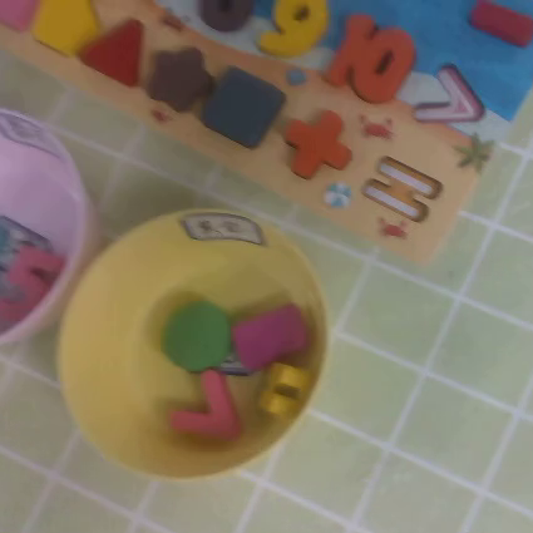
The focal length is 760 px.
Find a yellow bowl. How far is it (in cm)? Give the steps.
Pixel: (99, 364)
Edges: (131, 467), (255, 220)
Apparent size = sqrt((255 - 131)**2 + (467 - 220)**2) = 276 px
Real size ~ 12.5 cm
Distance from the camera = focal length * real size / apparent size = 760 * 12.5 / 276 = 34.4 cm
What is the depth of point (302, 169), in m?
0.391
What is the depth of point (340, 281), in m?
0.387
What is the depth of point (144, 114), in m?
0.410
